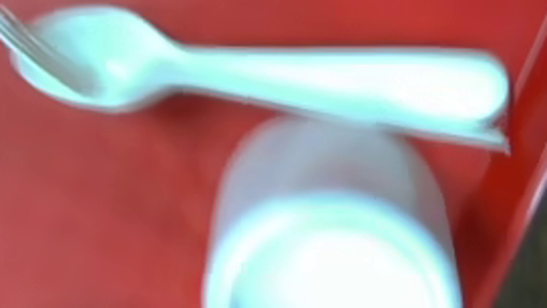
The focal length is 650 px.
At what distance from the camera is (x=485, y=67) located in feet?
0.67

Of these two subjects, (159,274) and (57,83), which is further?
(159,274)

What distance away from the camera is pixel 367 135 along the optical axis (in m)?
0.20

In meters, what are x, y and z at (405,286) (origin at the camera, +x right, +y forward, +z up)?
(0.025, 0.130, -0.026)

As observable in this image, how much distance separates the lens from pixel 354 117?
21.6 cm

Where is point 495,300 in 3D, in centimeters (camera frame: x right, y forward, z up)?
(7.5, 22.8, -5.0)

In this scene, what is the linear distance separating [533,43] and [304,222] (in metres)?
0.12

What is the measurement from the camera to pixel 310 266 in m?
0.13

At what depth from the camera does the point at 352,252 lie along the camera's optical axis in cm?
13.0

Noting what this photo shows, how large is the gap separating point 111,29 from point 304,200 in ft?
0.36

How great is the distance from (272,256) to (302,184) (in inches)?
0.71

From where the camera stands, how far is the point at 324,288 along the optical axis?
0.432 ft

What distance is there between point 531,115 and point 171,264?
0.13 metres

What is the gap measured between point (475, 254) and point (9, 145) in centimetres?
16.6

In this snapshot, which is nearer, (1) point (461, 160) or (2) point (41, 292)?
(1) point (461, 160)

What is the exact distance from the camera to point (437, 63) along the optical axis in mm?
204

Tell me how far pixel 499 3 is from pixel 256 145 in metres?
0.09

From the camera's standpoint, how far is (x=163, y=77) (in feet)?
0.71

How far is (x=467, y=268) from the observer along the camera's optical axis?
0.22 meters

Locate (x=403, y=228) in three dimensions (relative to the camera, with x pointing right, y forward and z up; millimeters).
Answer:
(25, 129, -14)
